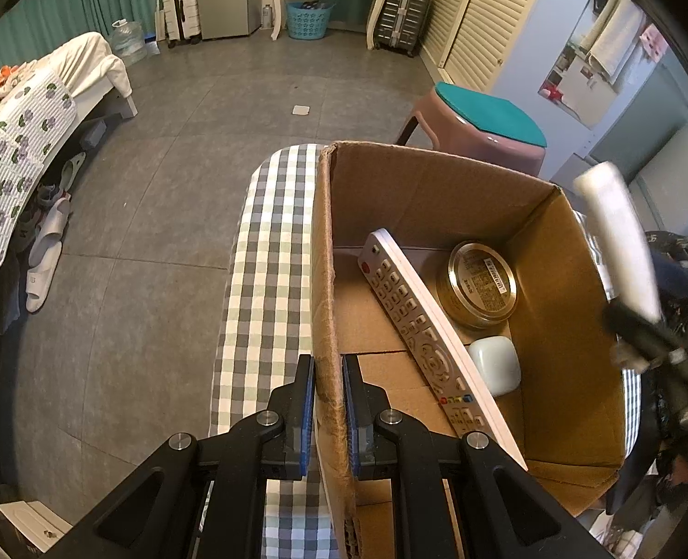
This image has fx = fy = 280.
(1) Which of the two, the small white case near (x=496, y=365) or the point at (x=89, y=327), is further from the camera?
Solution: The point at (x=89, y=327)
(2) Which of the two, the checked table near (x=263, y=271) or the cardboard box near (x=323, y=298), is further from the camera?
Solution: The checked table
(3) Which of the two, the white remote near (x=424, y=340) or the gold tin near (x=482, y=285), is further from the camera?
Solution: The gold tin
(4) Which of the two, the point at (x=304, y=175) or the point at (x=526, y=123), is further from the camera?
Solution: The point at (x=526, y=123)
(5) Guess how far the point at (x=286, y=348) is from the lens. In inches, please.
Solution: About 7.8 inches
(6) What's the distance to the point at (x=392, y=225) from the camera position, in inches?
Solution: About 8.0 inches
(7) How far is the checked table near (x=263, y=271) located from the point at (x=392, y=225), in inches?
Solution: About 4.2 inches
